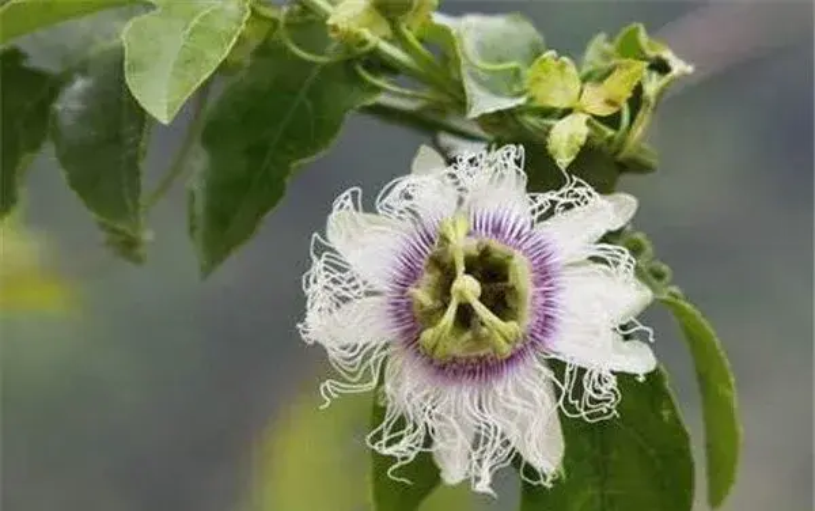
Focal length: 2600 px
| far object the leaf stem at (184, 147) vs the white flower petal at (531, 416) | the leaf stem |
| depth of point (599, 349) | 470 mm |
| distance camera to the flower center at (470, 296) | 461 mm |
| the purple ring at flower center at (538, 294) depth value | 479 mm |
| real distance the leaf stem at (184, 147) to the white flower petal at (531, 416) | 140 mm |
| distance camera to point (433, 303) | 471 mm |
